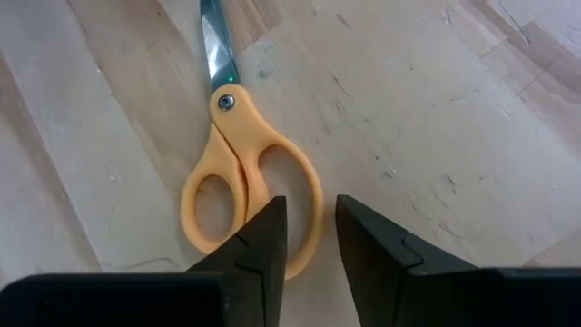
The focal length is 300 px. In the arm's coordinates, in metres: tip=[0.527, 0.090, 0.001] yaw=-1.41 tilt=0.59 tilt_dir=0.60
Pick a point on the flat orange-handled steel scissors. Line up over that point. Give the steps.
Flat orange-handled steel scissors: pixel (245, 173)
Where the gripper would land: (319, 213)
Gap right in the image: about -0.030 m
Gap up in the image: about 0.016 m
Image right, in the arm's axes = (cos(yaw), sin(yaw)) = (cos(-1.41), sin(-1.41)) = (0.160, -0.987)
Image up, in the arm's axes = (-sin(yaw), cos(yaw)) = (0.987, 0.160)
Move = gap right * image right + gap up * image up = -0.030 * (0.160, -0.987) + 0.016 * (0.987, 0.160) = (0.011, 0.032) m
Goal = tip + move = (0.527, 0.090) + (0.011, 0.032) = (0.538, 0.122) m
Distance to move = sqrt(0.011^2 + 0.032^2) = 0.034 m
Lined up already (within 0.02 m)? 0.034 >= 0.02, so no
